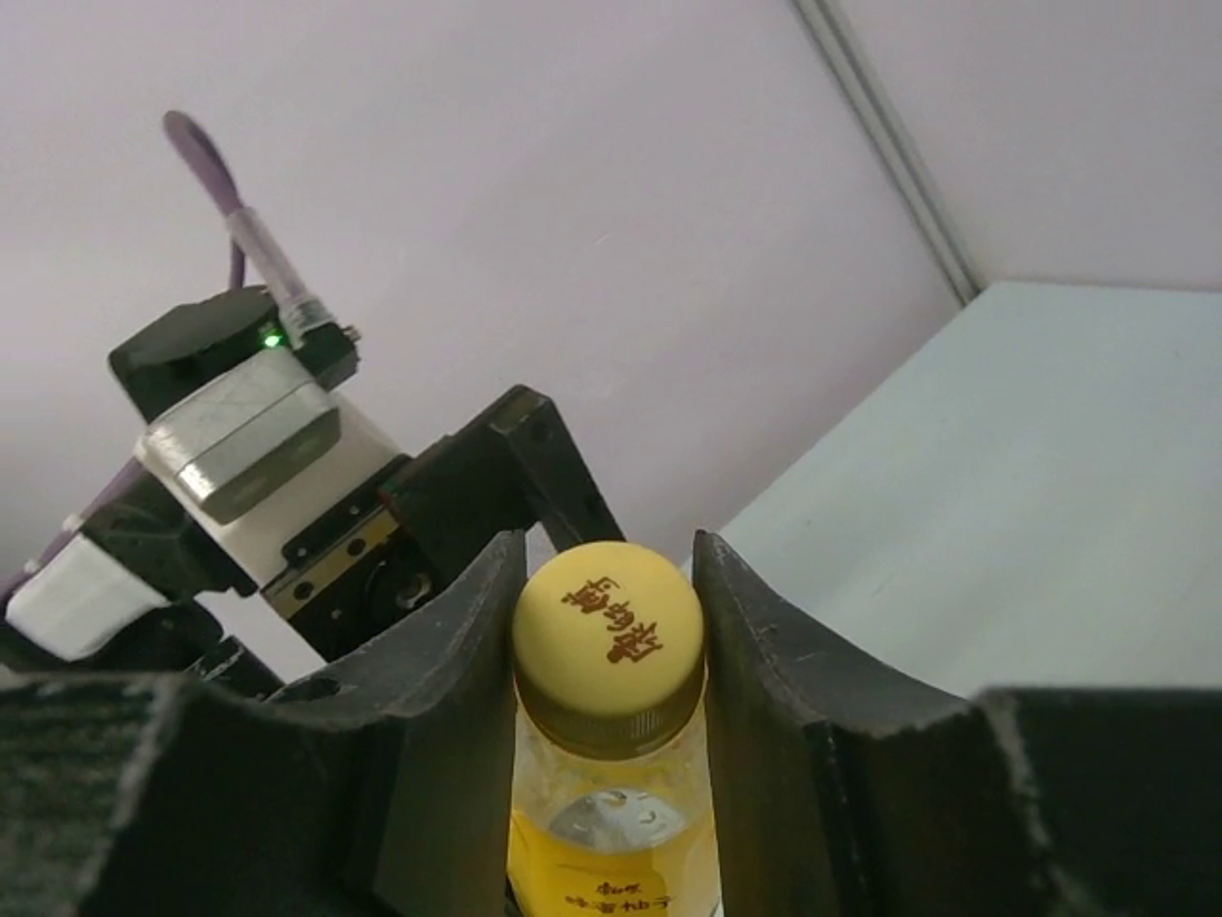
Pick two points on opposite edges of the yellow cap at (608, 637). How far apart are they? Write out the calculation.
Real size ≈ 3.4 cm
Opposite edges: (608, 543), (608, 759)
Size in the image = 759 - 543 = 216 px
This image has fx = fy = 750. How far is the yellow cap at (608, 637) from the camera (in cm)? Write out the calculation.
Depth = focal length · real size / size in the image = 750 · 3.4 / 216 = 11.8 cm
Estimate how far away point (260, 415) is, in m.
0.207
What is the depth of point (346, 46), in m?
0.683
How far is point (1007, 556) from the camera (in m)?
0.580
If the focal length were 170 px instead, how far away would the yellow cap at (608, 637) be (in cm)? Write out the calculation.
Depth = focal length · real size / size in the image = 170 · 3.4 / 216 = 2.7 cm
